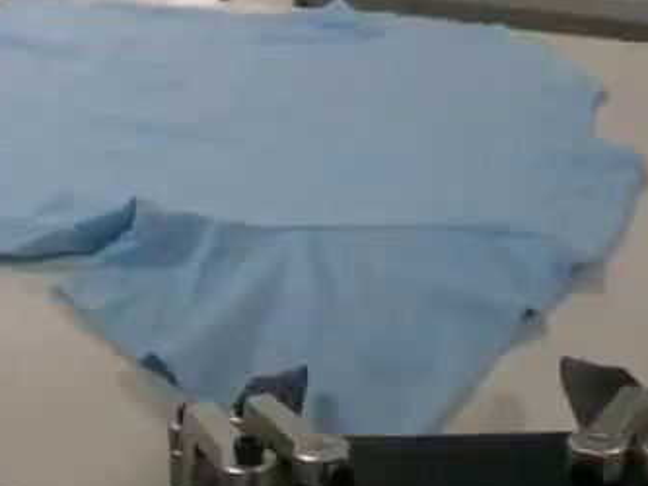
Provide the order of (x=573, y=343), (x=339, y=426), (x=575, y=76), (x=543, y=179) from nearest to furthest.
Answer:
1. (x=339, y=426)
2. (x=573, y=343)
3. (x=543, y=179)
4. (x=575, y=76)

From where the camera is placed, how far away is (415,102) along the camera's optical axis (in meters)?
0.478

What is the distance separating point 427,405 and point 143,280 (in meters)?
0.141

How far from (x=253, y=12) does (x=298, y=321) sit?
0.502 meters

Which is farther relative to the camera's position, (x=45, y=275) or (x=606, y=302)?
(x=45, y=275)

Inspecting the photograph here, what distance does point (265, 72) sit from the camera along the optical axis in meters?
0.529

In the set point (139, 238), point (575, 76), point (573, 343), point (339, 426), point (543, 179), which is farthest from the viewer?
point (575, 76)

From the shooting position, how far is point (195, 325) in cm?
27.2

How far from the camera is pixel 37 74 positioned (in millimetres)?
519

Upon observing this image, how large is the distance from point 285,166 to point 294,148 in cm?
2.3

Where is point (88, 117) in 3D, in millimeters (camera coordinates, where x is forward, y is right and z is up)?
(451, -152, 82)

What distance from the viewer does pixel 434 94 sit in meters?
0.489

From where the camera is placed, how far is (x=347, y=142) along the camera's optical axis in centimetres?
41.8

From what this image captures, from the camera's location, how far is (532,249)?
0.312m

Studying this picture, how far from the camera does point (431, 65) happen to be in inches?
21.55

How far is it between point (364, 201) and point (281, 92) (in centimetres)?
17.1

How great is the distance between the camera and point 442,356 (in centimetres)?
25.2

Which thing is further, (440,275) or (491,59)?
(491,59)

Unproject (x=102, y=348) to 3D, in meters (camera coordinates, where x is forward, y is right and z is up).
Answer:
(0.266, -0.085, -0.041)

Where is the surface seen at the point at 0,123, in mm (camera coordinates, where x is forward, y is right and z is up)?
(444, -203, 76)

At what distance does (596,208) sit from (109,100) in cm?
33.8

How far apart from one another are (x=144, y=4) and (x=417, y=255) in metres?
0.519

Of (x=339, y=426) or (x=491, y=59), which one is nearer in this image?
(x=339, y=426)
